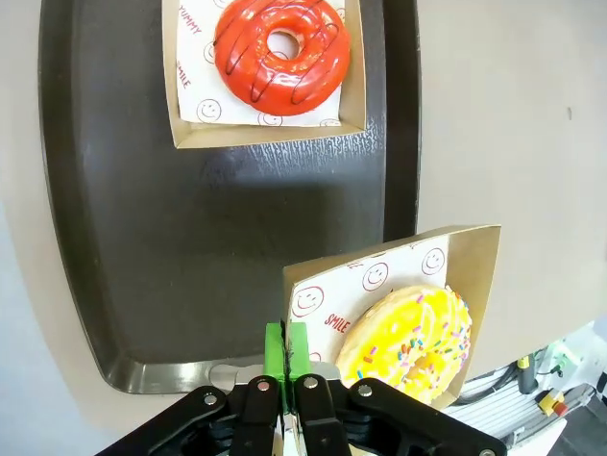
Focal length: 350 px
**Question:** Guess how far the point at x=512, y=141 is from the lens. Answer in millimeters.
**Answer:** approx. 329 millimeters

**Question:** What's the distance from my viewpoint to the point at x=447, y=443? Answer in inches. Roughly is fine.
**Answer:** approx. 3 inches

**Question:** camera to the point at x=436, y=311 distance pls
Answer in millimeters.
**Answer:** approx. 172 millimeters

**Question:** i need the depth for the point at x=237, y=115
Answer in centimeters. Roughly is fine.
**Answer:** approx. 24 centimeters

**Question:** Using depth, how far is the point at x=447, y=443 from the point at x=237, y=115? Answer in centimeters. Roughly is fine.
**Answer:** approx. 23 centimeters

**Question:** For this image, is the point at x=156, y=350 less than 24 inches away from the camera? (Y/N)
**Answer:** Y

